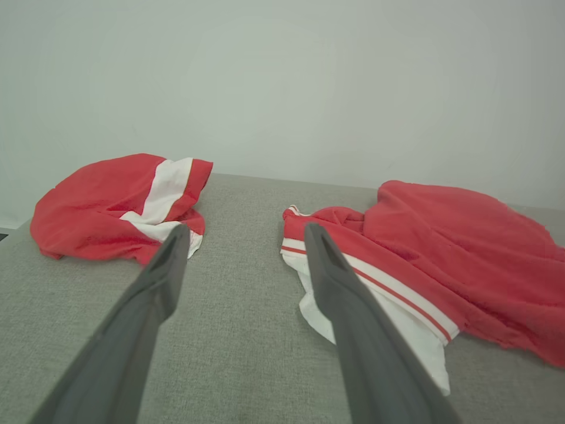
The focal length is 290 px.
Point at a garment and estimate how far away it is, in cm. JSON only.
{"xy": [109, 214], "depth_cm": 28.1}
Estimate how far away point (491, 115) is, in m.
0.57
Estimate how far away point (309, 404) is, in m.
0.19
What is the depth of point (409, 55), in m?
0.54
